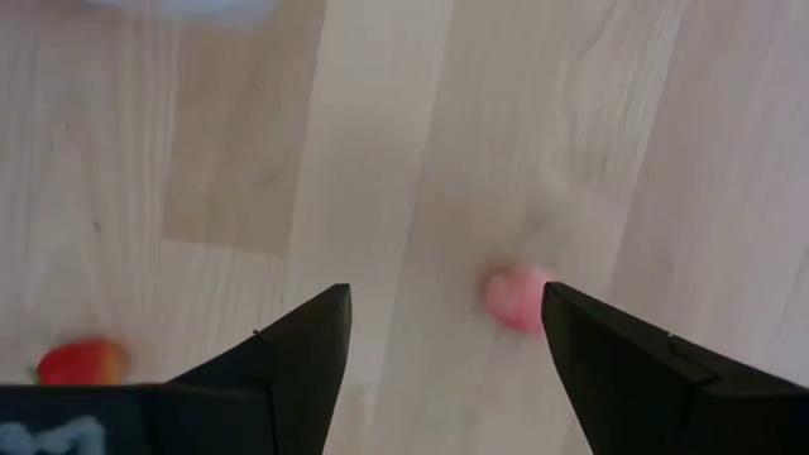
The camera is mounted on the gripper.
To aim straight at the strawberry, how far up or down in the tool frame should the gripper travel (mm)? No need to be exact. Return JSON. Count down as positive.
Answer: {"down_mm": 46}
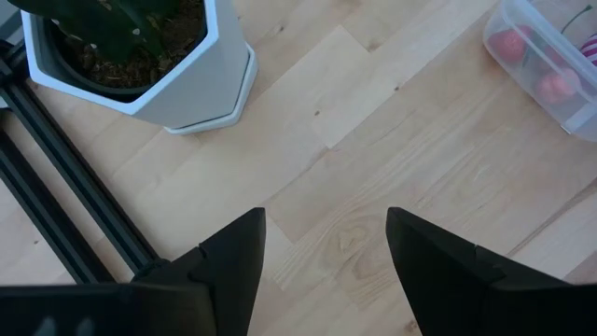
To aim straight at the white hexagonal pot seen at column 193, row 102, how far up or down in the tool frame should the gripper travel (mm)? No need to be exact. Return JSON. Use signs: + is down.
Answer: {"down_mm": -25}
